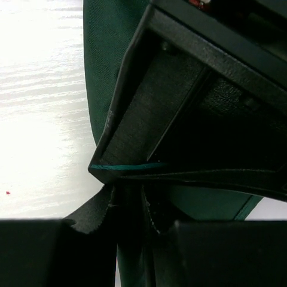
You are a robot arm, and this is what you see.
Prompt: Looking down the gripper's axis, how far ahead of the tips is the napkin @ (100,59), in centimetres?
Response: Approx. 4.0 cm.

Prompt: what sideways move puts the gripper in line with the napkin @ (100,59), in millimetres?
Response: Roughly 15 mm left for the napkin @ (100,59).

